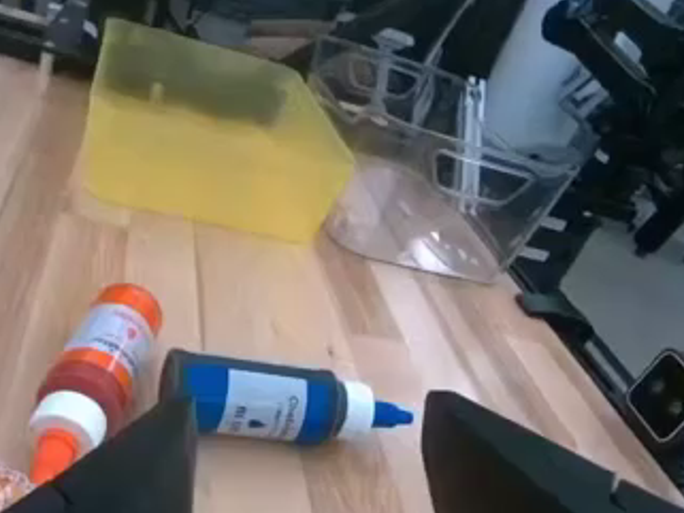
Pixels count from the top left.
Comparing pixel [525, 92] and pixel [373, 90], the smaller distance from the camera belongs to pixel [373, 90].
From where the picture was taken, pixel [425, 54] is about 755 mm away.
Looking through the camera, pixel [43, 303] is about 342 mm away.
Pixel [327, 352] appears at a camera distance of 403 mm.
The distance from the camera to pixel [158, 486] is 74 mm.
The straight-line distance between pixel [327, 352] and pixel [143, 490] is 336 mm.
